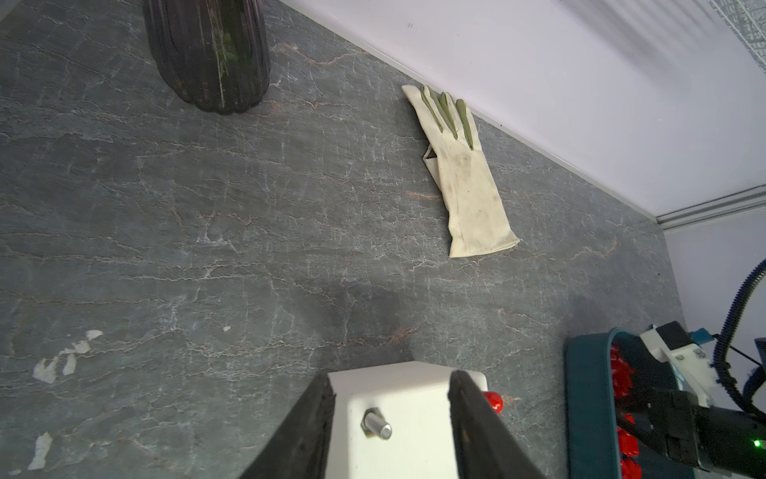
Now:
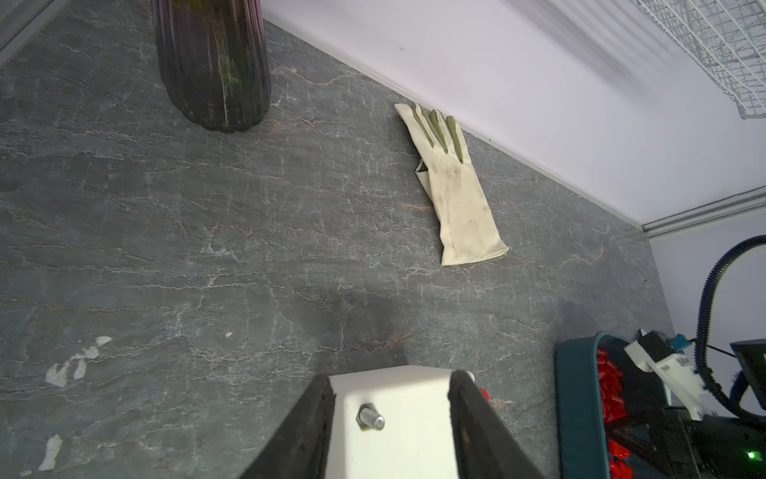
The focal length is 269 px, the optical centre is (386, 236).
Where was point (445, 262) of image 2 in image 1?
[454, 254]
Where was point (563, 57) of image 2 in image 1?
[584, 35]
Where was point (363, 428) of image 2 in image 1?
[367, 434]
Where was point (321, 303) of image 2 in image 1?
[324, 296]
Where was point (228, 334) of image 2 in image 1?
[225, 328]
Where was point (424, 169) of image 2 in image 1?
[432, 155]
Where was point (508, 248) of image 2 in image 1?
[518, 240]
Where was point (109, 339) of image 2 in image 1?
[100, 333]
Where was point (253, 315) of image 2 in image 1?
[253, 308]
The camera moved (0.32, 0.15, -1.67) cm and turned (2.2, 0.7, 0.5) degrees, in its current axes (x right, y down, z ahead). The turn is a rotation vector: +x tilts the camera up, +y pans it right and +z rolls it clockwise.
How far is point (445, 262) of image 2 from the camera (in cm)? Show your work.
Same point in image 1: (454, 254)
Lens distortion: small
Corrected for the turn = (454, 254) rotated by (-2.2, -0.7, -0.5) degrees = (451, 264)
Shift in x = 451 − 445 = 6 px, too small to triangulate
Depth ≈ 37.2 cm
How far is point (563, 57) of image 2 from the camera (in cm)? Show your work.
Same point in image 1: (584, 35)
Lens distortion: small, but non-square pixels can throw off triangulation
Depth ≈ 40.8 cm
